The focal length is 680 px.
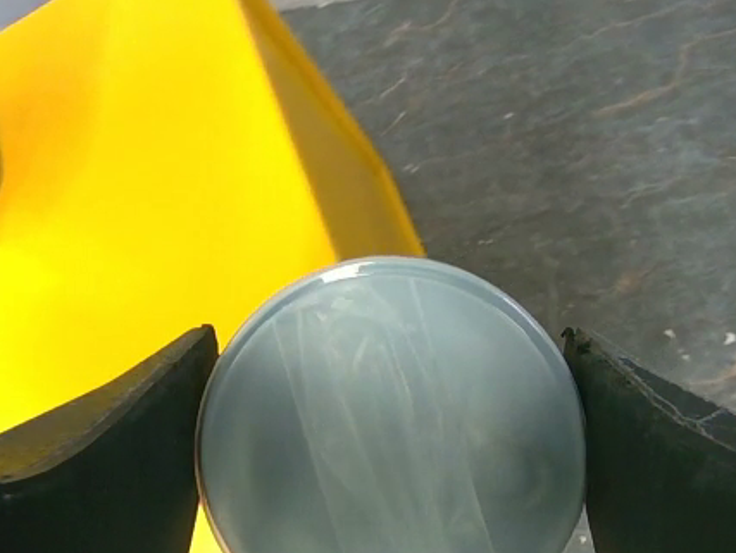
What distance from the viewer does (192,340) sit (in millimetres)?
135

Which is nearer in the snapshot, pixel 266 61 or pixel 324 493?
pixel 324 493

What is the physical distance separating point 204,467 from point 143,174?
0.241 meters

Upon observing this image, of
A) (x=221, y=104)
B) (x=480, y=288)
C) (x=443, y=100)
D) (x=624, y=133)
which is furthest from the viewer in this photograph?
(x=443, y=100)

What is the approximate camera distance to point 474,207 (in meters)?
0.646

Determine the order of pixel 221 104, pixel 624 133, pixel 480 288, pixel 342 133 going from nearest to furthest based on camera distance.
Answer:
pixel 480 288 → pixel 221 104 → pixel 342 133 → pixel 624 133

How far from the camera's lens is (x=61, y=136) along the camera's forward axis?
14.21 inches

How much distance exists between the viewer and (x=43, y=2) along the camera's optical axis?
0.844 meters

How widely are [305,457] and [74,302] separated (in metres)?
0.245

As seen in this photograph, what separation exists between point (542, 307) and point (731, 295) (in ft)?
0.520

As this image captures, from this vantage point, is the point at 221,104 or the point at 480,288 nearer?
the point at 480,288

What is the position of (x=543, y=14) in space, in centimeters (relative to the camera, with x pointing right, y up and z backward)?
(18.0, 26.8, -67.6)

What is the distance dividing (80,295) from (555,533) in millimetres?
274

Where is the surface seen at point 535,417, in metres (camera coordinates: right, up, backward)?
(0.031, -0.026, -0.122)

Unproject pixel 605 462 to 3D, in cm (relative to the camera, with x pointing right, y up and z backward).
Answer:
(4.2, -3.3, -11.7)

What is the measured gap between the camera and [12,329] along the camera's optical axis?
33.9 cm

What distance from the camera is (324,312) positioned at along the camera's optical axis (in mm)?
125

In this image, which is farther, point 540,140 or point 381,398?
point 540,140

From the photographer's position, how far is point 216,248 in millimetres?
312

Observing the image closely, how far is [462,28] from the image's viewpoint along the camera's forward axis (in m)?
0.702

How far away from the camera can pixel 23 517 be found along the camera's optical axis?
0.070m

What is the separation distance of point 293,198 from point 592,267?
375 millimetres
